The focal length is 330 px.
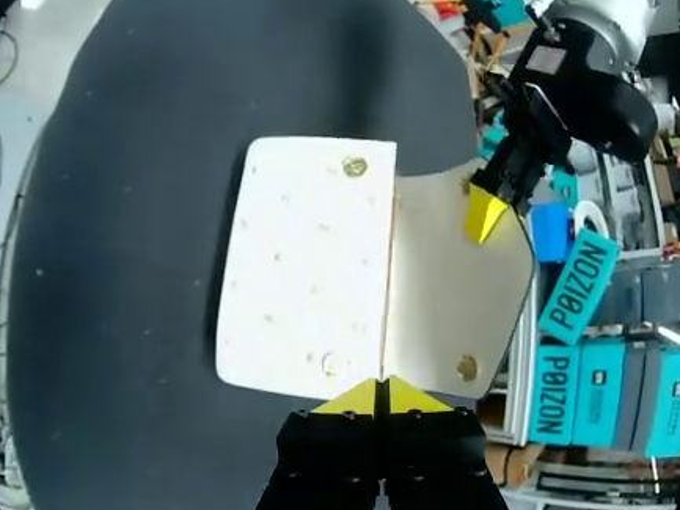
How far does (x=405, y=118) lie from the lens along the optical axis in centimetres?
49.2

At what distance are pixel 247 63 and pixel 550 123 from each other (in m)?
0.297

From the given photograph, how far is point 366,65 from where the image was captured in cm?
43.7

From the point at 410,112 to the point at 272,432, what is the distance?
0.495 m

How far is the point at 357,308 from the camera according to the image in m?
0.232

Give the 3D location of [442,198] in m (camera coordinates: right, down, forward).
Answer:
(0.083, -0.047, 0.262)

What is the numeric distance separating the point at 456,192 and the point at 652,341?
1052 mm

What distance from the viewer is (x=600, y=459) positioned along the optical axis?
1.830m

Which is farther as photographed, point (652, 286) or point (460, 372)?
point (652, 286)

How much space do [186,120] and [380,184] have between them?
186mm

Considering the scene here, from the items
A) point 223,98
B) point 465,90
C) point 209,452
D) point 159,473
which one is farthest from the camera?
point 465,90

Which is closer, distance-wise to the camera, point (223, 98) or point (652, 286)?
point (223, 98)

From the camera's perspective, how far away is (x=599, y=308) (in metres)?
1.008

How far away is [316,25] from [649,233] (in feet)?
8.971

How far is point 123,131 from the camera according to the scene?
0.729 ft

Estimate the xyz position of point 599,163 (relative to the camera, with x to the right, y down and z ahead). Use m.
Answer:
(2.103, -0.764, 2.050)

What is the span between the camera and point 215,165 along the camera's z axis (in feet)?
0.928

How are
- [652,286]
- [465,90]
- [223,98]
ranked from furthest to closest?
[652,286] > [465,90] > [223,98]

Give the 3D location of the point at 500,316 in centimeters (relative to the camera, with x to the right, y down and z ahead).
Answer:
(11.0, 4.3, 20.8)

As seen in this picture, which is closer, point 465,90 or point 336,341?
point 336,341

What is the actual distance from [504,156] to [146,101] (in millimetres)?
297

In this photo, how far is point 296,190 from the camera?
26.0 centimetres

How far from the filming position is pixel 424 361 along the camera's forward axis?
0.244 meters
